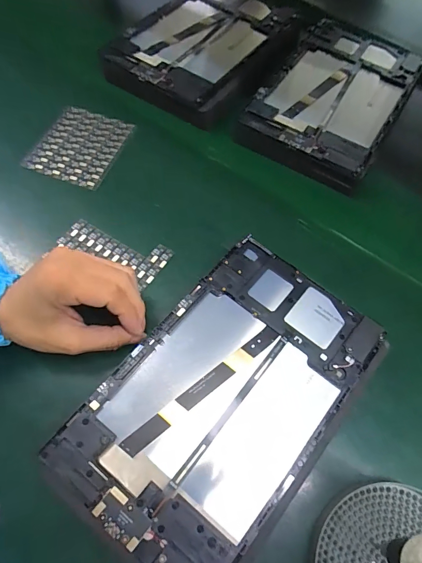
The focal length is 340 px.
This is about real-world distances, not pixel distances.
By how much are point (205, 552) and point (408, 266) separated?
0.299 m

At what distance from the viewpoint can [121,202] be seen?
14.64 inches

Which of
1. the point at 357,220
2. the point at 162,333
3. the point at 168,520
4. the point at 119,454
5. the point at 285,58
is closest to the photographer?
the point at 168,520

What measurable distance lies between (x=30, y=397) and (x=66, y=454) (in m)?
0.072

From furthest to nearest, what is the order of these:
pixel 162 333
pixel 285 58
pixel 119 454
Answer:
pixel 285 58 → pixel 162 333 → pixel 119 454

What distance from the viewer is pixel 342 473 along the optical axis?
0.237 meters

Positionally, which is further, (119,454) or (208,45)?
(208,45)

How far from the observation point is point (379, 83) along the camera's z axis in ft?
1.440

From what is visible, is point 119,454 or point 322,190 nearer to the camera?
point 119,454

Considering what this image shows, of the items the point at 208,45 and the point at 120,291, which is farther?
the point at 208,45

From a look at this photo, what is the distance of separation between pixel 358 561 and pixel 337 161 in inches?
13.88

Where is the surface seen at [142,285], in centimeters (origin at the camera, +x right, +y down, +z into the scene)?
(-6.2, 0.6, 31.9)

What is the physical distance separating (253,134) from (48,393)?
1.070 feet

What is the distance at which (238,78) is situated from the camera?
436mm

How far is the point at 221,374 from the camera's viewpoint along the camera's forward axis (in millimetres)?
255

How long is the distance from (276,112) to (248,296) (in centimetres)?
23.3

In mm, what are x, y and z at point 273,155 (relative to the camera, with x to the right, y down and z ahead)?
(69, -134, 390)

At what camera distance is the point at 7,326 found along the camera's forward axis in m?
0.255

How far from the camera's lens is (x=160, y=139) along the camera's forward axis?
39.8 centimetres

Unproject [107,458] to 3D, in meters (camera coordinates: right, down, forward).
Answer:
(-0.071, 0.123, 0.228)

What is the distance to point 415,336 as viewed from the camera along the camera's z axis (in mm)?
294

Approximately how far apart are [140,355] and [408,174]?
369mm

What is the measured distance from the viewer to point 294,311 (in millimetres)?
279
